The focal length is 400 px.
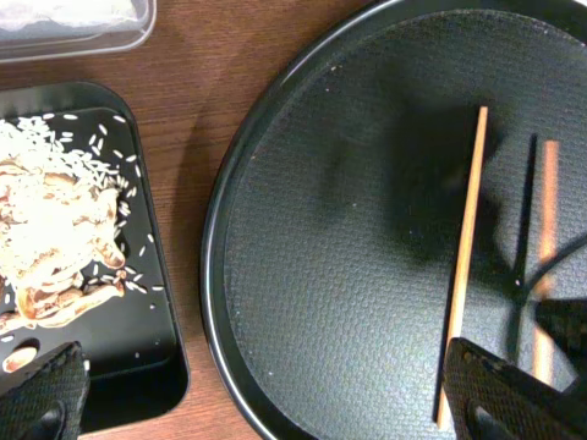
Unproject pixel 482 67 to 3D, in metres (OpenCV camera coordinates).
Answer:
(0.123, -0.100, 0.267)

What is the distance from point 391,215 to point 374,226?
14mm

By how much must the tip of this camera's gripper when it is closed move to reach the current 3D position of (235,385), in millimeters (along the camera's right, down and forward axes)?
(-30, 72, 157)

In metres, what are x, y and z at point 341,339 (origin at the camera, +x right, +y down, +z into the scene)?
(0.034, 0.085, 0.285)

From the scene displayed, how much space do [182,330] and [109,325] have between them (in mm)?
46

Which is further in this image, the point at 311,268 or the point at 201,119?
the point at 311,268

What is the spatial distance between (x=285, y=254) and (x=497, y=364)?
18.9 cm

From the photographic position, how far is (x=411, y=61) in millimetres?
256

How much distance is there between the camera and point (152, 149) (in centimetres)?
23.3

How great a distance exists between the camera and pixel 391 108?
0.259 m

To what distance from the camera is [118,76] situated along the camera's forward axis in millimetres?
221

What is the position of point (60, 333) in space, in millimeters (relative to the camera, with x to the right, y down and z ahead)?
(-146, 71, 238)

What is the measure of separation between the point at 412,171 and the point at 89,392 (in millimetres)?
254

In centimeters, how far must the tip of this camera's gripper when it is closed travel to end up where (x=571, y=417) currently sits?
5.9

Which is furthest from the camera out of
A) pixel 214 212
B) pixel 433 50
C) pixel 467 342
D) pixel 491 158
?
pixel 491 158

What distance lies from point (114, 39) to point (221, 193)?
10.3 cm

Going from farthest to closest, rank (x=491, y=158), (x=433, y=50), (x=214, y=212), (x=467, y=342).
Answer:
1. (x=491, y=158)
2. (x=433, y=50)
3. (x=214, y=212)
4. (x=467, y=342)

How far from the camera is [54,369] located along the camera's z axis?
0.256 feet

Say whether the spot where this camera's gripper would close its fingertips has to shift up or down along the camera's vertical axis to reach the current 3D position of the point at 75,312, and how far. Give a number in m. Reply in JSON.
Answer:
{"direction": "down", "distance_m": 0.022}

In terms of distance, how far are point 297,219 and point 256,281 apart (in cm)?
4.9

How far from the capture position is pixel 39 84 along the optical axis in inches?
8.38

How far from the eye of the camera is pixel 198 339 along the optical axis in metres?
0.264

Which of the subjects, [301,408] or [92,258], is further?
[301,408]

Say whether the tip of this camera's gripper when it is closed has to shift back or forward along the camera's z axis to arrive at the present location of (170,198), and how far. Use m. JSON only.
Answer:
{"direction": "forward", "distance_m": 0.147}

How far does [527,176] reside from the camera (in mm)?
291

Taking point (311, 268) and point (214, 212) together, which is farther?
point (311, 268)

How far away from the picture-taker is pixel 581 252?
1.036 feet
